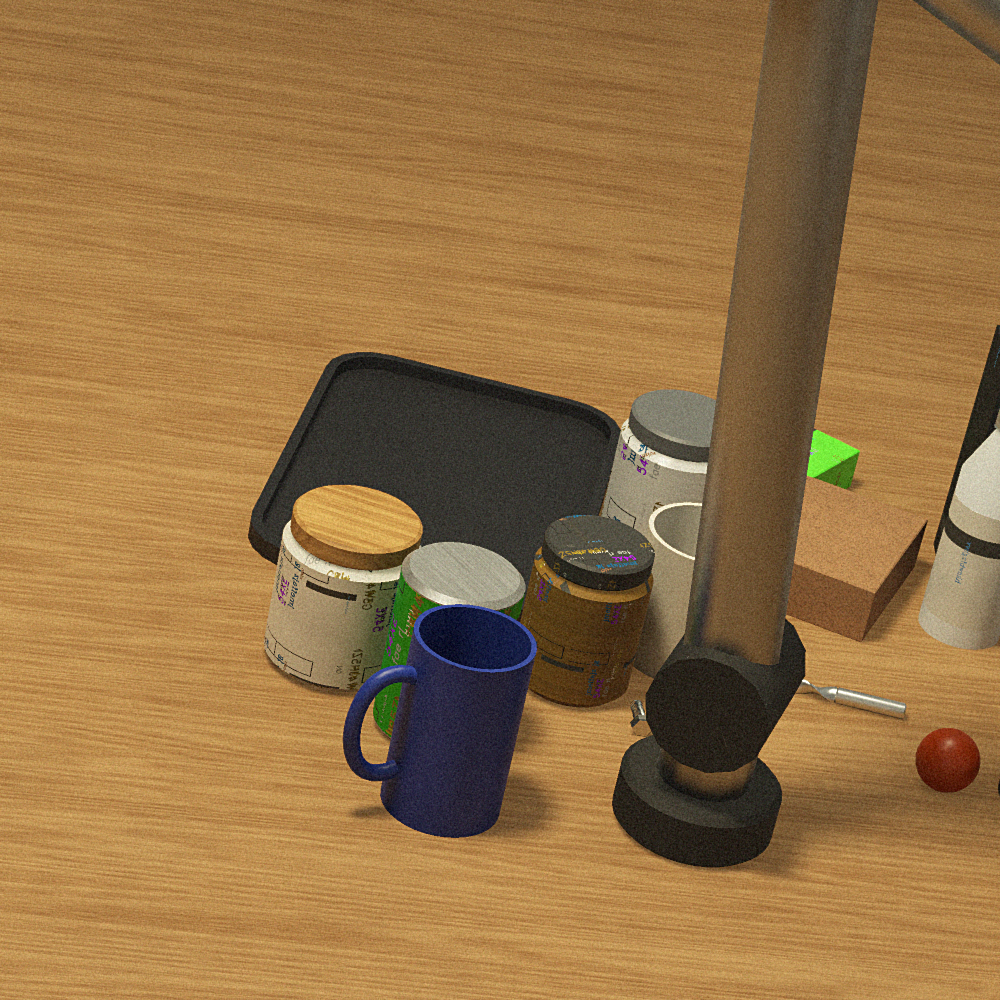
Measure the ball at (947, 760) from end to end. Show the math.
Physical span ≈ 3.9 cm
Opposite edges: (947, 728), (947, 792)
Span in pixels = 792 - 728 = 64 px
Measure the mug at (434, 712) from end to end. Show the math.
Physical span ≈ 13.0 cm
Opposite edges: (408, 826), (459, 604)
Span in pixels = √((459 - 408)² + (826 - 604)²) = 228 px
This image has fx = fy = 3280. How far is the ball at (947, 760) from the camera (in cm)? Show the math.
Depth = focal length × physical span / span in pixels = 3280 × 3.9 / 64 = 199.9 cm
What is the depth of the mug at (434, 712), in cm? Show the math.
Depth = focal length × physical span / span in pixels = 3280 × 13.0 / 228 = 187.0 cm
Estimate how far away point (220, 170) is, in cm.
262.9
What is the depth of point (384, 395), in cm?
233.6
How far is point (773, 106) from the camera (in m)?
1.715
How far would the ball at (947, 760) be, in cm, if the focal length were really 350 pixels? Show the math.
Depth = focal length × physical span / span in pixels = 350 × 3.9 / 64 = 21.3 cm
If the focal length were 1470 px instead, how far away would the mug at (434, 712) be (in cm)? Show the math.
Depth = focal length × physical span / span in pixels = 1470 × 13.0 / 228 = 83.8 cm
